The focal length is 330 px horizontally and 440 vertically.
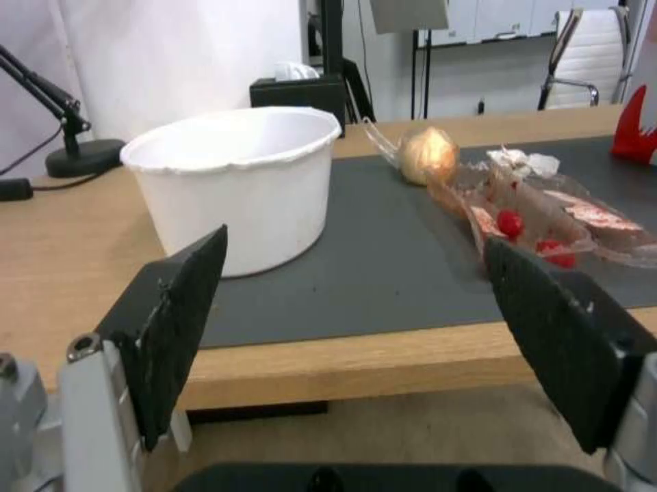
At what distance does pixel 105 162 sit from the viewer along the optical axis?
645 mm

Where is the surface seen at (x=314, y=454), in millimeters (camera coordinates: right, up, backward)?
(-43, -496, -1055)

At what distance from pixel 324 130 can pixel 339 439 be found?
892 millimetres

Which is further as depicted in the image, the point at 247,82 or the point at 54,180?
the point at 247,82

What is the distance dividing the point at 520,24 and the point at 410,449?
112.10 inches

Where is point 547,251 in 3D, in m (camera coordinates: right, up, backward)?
(0.190, -0.003, -0.287)

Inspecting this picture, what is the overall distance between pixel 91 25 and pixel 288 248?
31.01 inches

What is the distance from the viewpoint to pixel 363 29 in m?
2.803

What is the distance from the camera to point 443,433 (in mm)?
1081

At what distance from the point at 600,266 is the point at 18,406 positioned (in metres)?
0.403

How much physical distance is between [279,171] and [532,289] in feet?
0.777

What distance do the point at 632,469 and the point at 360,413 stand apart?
115.5 centimetres

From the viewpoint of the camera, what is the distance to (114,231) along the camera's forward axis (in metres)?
0.440

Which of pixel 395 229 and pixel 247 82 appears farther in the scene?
pixel 247 82

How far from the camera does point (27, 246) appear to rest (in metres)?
0.424

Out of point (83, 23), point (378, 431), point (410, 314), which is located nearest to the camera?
point (410, 314)

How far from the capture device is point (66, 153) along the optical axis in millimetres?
659

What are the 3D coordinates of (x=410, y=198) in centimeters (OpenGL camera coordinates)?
(11.4, 5.0, -45.8)

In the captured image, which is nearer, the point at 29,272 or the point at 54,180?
the point at 29,272

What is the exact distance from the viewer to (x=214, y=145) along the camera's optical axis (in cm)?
46.6

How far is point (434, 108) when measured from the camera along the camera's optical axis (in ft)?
9.930

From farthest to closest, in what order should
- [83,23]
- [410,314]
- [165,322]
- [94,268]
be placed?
[83,23]
[94,268]
[410,314]
[165,322]

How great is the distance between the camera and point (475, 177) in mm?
451
